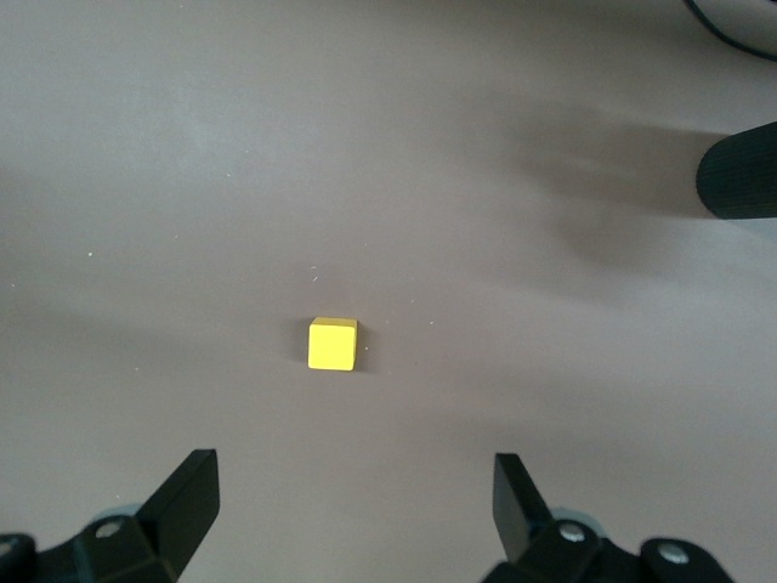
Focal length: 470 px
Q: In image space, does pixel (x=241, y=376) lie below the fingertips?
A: no
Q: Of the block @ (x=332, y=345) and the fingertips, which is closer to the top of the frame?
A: the block @ (x=332, y=345)
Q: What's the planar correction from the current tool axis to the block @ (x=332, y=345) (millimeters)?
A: left 51 mm, down 38 mm
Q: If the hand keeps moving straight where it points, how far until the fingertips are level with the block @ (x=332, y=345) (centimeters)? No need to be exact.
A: ~35 cm
